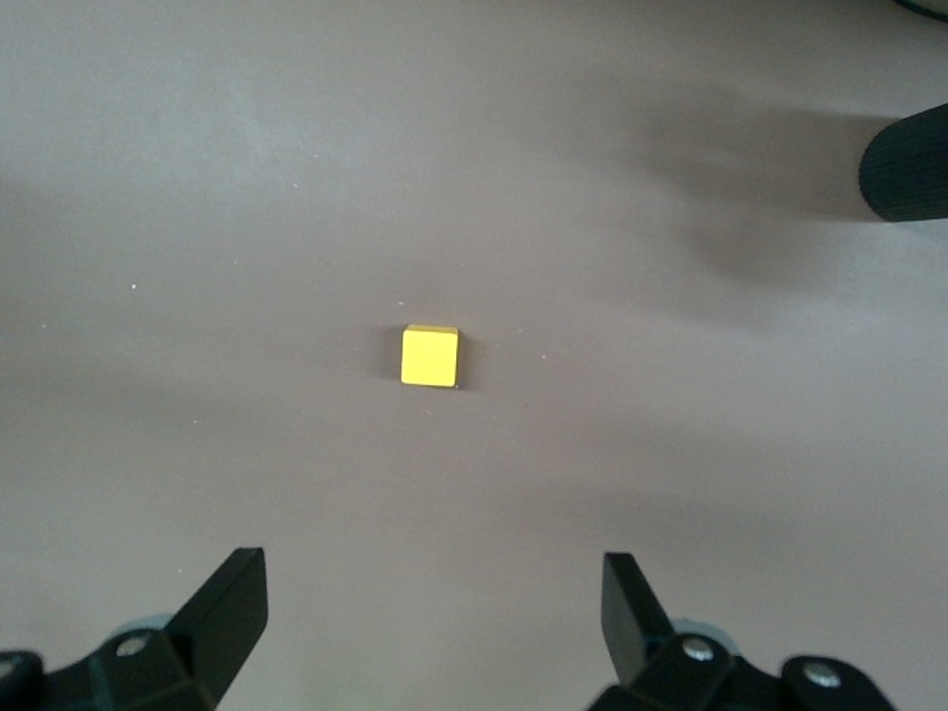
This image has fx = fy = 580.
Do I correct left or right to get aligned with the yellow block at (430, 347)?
The answer is left.
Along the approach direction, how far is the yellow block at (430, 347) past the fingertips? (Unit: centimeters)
36.6 cm ahead.
